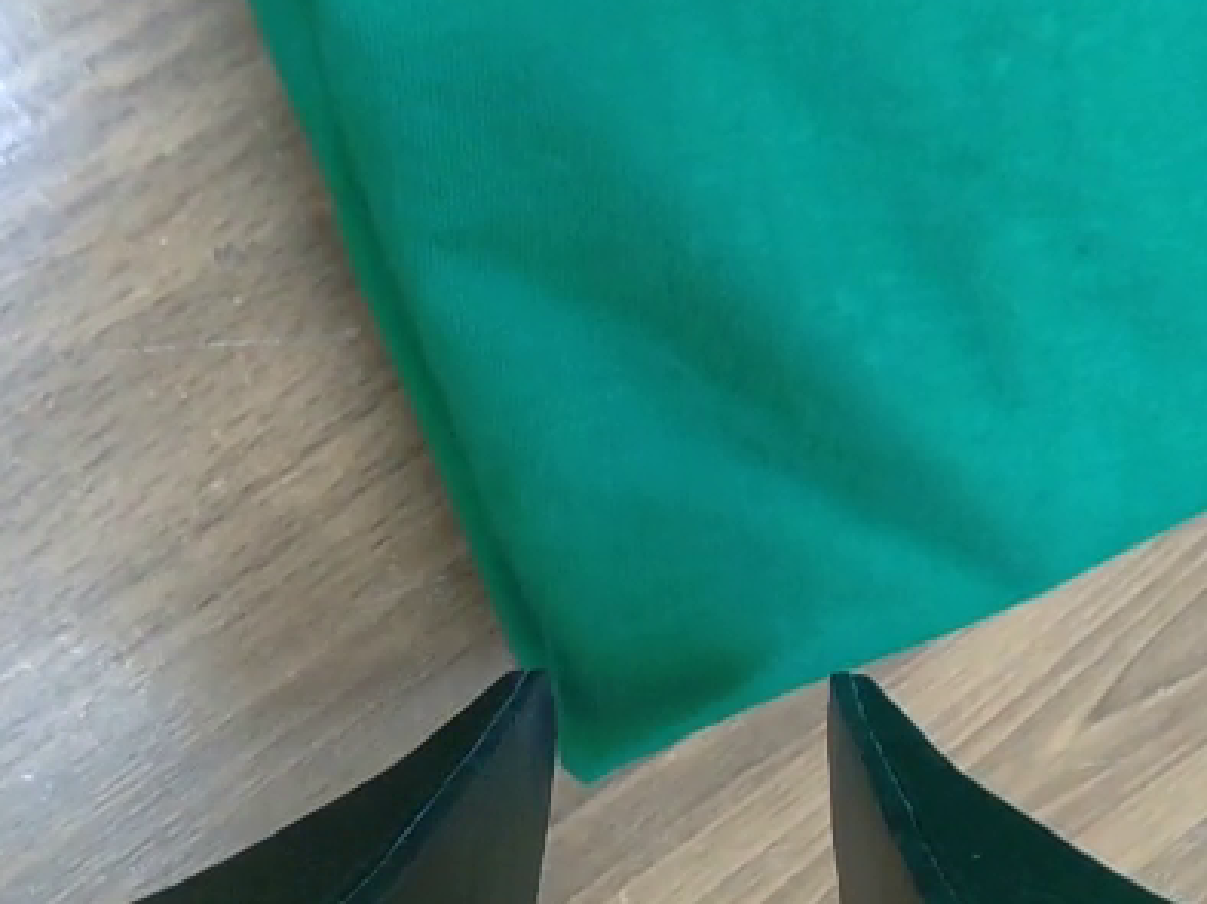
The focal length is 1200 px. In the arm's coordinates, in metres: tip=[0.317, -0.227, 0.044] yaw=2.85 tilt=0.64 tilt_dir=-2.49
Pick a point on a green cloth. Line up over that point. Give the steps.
Green cloth: pixel (874, 200)
Going straight down, the gripper lands at: (657, 661)
Error right in the picture ~ 0.024 m
Error up in the picture ~ 0.058 m
Picture right, in the arm's axes = (cos(yaw), sin(yaw)) = (cos(2.85), sin(2.85)) = (-0.958, 0.287)
Picture up, in the arm's axes = (-sin(yaw), cos(yaw)) = (-0.287, -0.958)
Move = error right * picture right + error up * picture up = 0.024 * (-0.958, 0.287) + 0.058 * (-0.287, -0.958) = (-0.040, -0.049) m
Goal = tip + move = (0.317, -0.227) + (-0.040, -0.049) = (0.277, -0.276) m
Distance to move = sqrt((-0.040)**2 + (-0.049)**2) = 0.063 m
Lined up already (within 0.02 m)? 0.063 >= 0.02, so no
